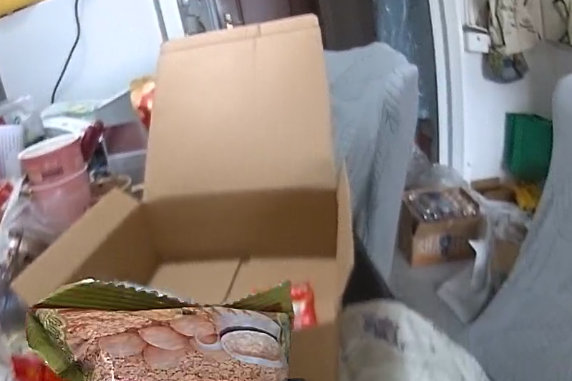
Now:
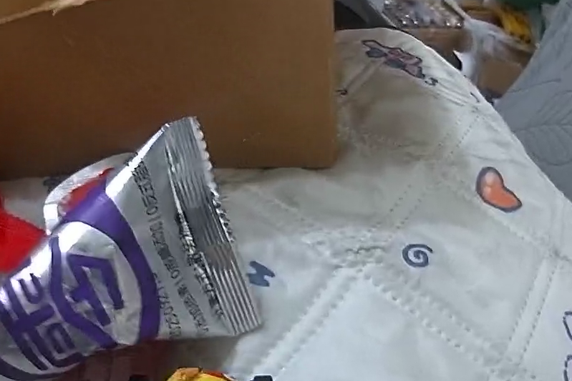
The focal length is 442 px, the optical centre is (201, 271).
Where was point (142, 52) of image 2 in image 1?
hidden
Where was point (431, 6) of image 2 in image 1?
[450, 196]
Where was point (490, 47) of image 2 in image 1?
[502, 230]
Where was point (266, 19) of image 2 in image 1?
[300, 350]
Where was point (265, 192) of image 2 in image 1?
out of view
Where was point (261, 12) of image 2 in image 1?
[297, 347]
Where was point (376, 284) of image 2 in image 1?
out of view
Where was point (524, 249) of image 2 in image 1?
out of view
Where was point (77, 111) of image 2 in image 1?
hidden
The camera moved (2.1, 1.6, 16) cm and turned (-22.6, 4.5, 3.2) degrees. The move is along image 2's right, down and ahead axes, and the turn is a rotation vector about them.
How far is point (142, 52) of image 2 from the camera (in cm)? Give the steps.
Match in image 1: hidden, so can't triangulate
Depth by eye ≈ 13.6 cm
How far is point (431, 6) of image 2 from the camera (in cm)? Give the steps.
Match in image 1: (450, 196)
Lens distortion: too large to triangulate
Depth by eye ≈ 124.9 cm
